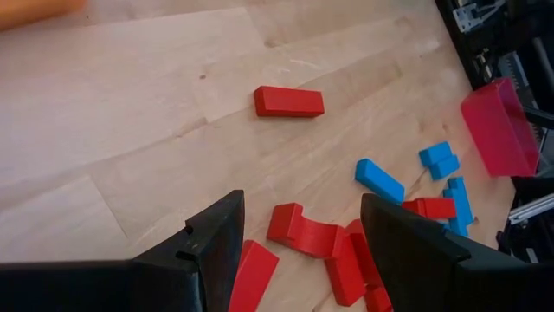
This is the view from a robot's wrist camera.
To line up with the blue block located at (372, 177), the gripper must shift right.
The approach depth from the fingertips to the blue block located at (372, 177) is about 20 centimeters.
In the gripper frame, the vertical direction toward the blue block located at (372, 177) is down.
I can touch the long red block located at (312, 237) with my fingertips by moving 2 centimeters to the right, 10 centimeters down and 11 centimeters forward.
